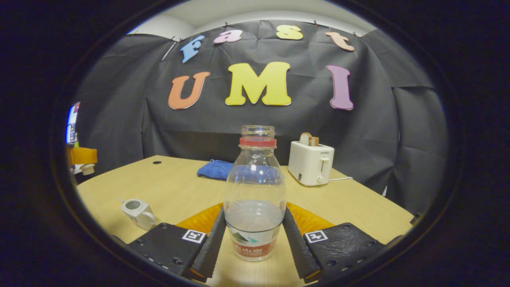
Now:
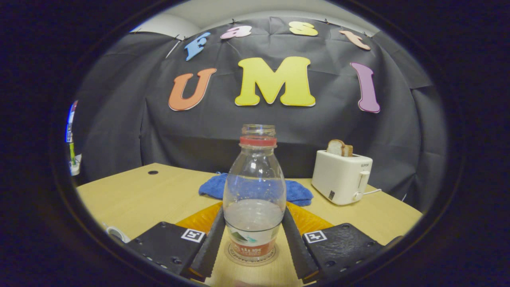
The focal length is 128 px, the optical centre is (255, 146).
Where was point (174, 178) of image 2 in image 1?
[176, 165]
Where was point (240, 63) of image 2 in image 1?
[229, 68]
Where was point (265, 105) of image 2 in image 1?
[250, 105]
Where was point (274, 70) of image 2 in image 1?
[258, 74]
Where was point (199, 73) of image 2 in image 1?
[194, 76]
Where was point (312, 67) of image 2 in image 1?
[291, 70]
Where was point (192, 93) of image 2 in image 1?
[189, 94]
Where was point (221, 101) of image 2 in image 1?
[214, 101]
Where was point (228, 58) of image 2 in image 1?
[220, 62]
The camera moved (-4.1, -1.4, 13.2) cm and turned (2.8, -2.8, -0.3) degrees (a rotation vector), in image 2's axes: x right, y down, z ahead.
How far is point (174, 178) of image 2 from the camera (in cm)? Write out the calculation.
In image 1: (176, 165)
Lens distortion: too large to triangulate
Depth ≈ 44.9 cm
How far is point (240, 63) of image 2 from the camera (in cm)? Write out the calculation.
In image 1: (229, 68)
Lens distortion: too large to triangulate
Depth ≈ 55.4 cm
